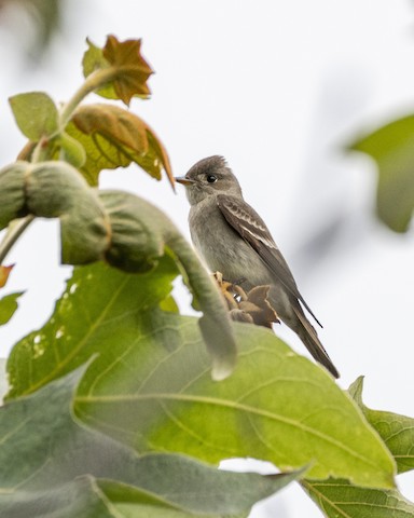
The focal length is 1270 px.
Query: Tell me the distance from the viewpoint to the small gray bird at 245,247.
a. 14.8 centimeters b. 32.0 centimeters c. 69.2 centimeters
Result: c
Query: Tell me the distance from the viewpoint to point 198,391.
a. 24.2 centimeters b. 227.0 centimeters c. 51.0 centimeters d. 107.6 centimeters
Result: a
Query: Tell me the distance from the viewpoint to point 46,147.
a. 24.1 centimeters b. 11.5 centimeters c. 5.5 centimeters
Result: a
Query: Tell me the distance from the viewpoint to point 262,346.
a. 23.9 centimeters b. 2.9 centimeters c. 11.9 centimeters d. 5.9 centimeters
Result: a
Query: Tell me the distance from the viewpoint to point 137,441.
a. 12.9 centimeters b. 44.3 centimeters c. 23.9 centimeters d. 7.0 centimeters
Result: c
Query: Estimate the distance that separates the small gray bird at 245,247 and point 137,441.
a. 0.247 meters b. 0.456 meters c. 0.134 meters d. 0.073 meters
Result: b
